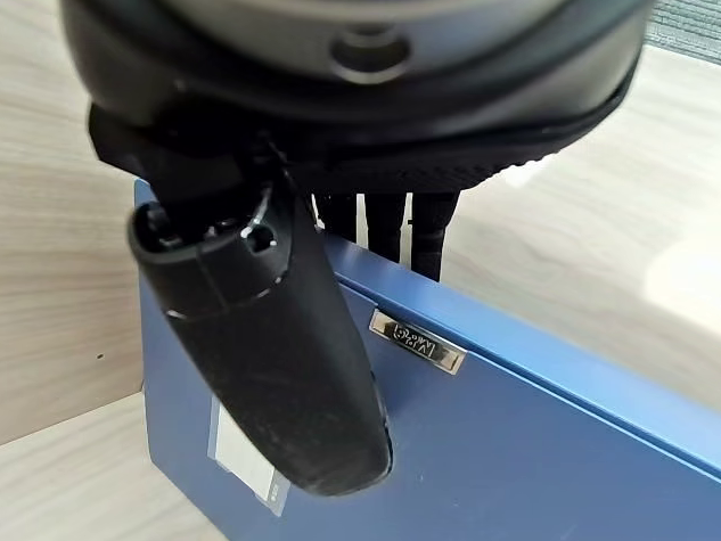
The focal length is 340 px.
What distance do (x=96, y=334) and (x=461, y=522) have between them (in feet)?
0.95

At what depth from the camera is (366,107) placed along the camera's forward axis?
5.3cm

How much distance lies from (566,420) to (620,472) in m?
0.02

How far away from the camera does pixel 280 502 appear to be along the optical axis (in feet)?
0.55

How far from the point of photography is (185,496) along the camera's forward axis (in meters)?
0.24

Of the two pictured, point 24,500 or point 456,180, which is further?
point 24,500

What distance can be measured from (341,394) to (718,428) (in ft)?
0.34

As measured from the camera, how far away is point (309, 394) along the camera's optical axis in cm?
6.7

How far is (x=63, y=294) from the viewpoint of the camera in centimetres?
23.8

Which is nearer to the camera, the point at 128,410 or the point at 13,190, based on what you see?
the point at 13,190

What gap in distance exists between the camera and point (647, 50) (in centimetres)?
14.4

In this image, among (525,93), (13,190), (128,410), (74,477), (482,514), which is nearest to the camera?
(525,93)

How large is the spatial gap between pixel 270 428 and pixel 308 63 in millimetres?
64

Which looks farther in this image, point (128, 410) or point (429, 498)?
point (128, 410)

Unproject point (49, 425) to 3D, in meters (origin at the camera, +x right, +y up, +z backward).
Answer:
(-0.245, -0.122, -0.265)

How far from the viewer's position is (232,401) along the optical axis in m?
0.07

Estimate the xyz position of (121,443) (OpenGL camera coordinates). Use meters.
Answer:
(-0.187, -0.135, -0.264)

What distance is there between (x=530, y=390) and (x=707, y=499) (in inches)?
1.75

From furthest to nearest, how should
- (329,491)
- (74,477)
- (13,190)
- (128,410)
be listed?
(128,410) → (74,477) → (13,190) → (329,491)

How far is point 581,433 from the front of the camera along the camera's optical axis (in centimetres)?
9.0

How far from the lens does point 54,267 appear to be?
0.23 m

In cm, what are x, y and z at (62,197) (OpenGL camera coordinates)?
(-18.5, 4.5, -21.4)

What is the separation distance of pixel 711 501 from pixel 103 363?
0.36 m
